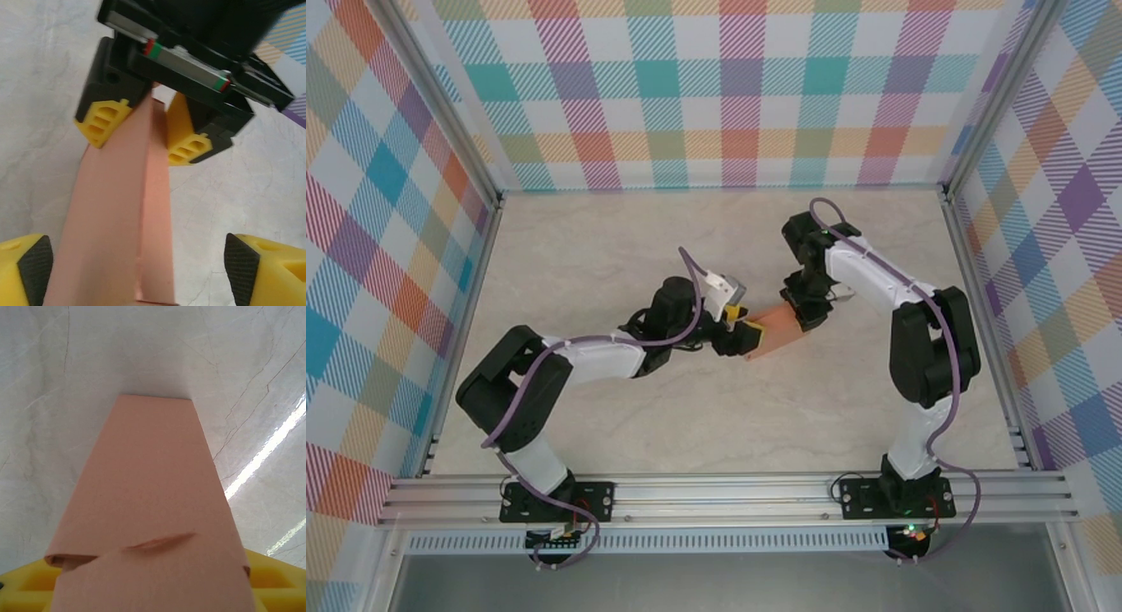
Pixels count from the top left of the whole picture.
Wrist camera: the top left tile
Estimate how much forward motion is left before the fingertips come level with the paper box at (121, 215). 0.4 in.
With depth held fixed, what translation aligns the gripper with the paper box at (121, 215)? 0.3 in to the left, 0.3 in up.
